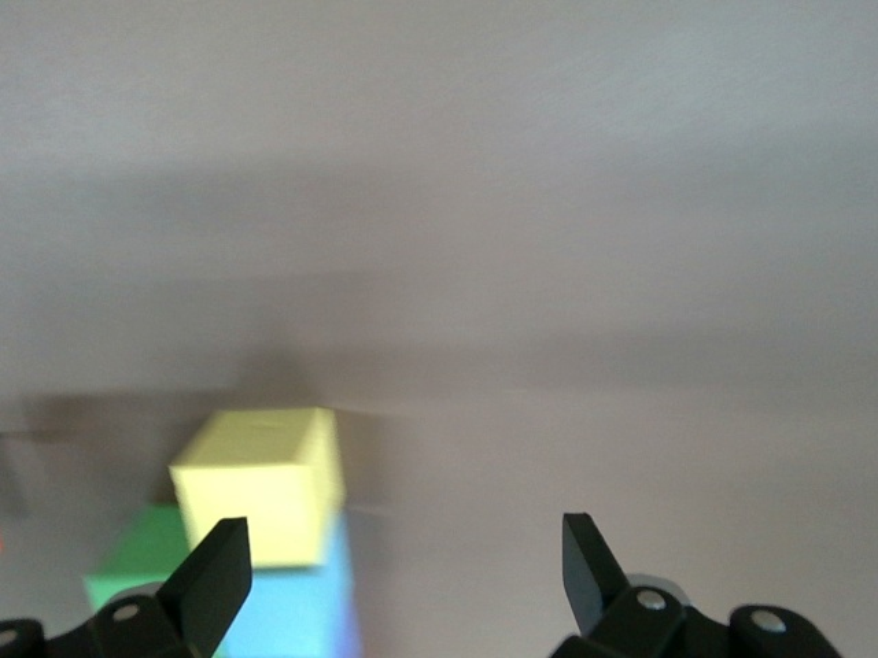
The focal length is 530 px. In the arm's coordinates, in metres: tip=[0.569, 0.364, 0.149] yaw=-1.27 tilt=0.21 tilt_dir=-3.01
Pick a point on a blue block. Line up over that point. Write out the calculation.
Blue block: pixel (294, 610)
Spot straight below the gripper: (429, 354)
Gap right in the picture ~ -0.073 m
Gap up in the picture ~ -0.126 m
Picture right, in the arm's axes = (cos(yaw), sin(yaw)) = (cos(-1.27), sin(-1.27)) = (0.296, -0.955)
Picture up, in the arm's axes = (-sin(yaw), cos(yaw)) = (0.955, 0.296)
Move = gap right * picture right + gap up * picture up = -0.073 * (0.296, -0.955) + (-0.126) * (0.955, 0.296) = (-0.142, 0.032) m
Target = tip + move = (0.569, 0.364) + (-0.142, 0.032) = (0.427, 0.396) m
Distance to move = sqrt((-0.142)**2 + 0.032**2) = 0.146 m
Lined up before moving (within 0.02 m)? 0.146 >= 0.02, so no
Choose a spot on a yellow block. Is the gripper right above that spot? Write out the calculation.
Yellow block: pixel (266, 466)
Spot straight below the gripper: (429, 354)
Gap right in the picture ~ -0.077 m
Gap up in the picture ~ -0.035 m
Picture right, in the arm's axes = (cos(yaw), sin(yaw)) = (cos(-1.27), sin(-1.27)) = (0.296, -0.955)
Picture up, in the arm's axes = (-sin(yaw), cos(yaw)) = (0.955, 0.296)
Move = gap right * picture right + gap up * picture up = -0.077 * (0.296, -0.955) + (-0.035) * (0.955, 0.296) = (-0.056, 0.063) m
Target = tip + move = (0.569, 0.364) + (-0.056, 0.063) = (0.513, 0.427) m
Distance to move = sqrt((-0.056)**2 + 0.063**2) = 0.084 m
Lined up (within 0.02 m)? 0.084 >= 0.02, so no
